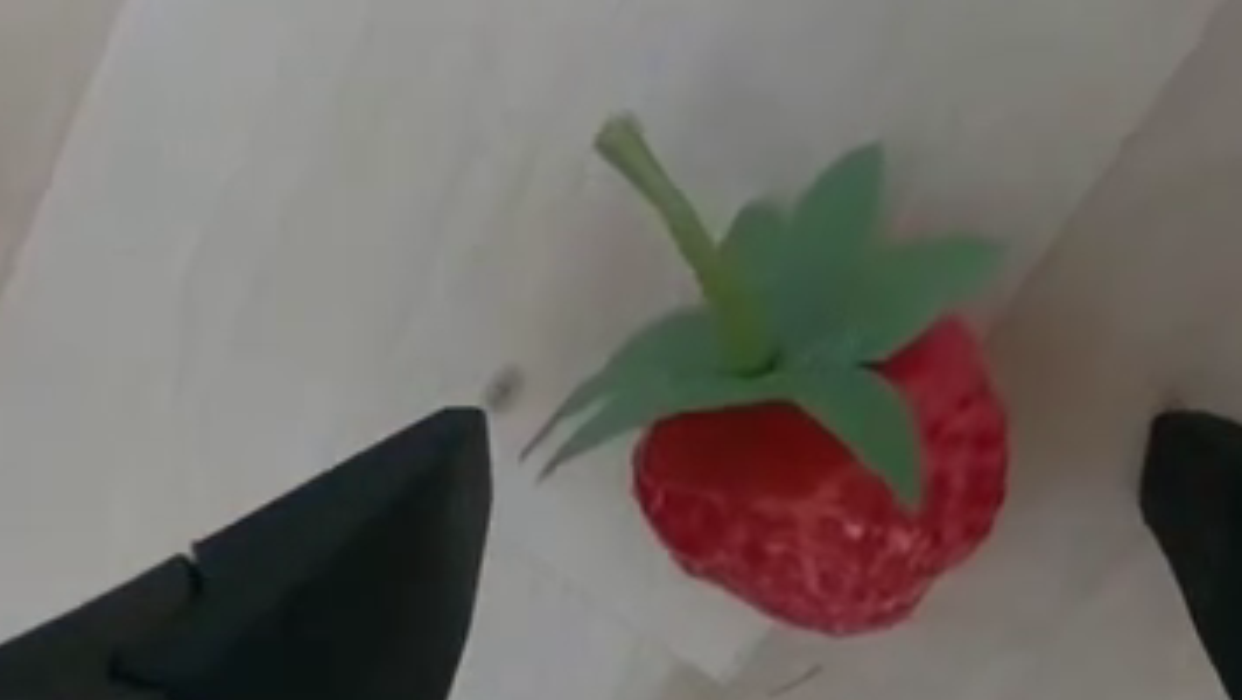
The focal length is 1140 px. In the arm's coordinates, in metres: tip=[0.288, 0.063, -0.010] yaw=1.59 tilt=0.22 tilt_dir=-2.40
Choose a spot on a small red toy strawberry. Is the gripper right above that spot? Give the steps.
Small red toy strawberry: pixel (820, 460)
Going straight down, the gripper lands at: (837, 467)
Offset right in the picture ~ -0.001 m
Offset up in the picture ~ 0.007 m
Picture right, in the arm's axes = (cos(yaw), sin(yaw)) = (cos(1.59), sin(1.59)) = (-0.019, 1.000)
Picture up, in the arm's axes = (-sin(yaw), cos(yaw)) = (-1.000, -0.019)
Move = offset right * picture right + offset up * picture up = -0.001 * (-0.019, 1.000) + 0.007 * (-1.000, -0.019) = (-0.007, -0.001) m
New position = tip + move = (0.288, 0.063) + (-0.007, -0.001) = (0.281, 0.062) m
Length of the move = sqrt((-0.007)**2 + (-0.001)**2) = 0.007 m
Lined up (within 0.02 m)? 0.007 < 0.02, so yes
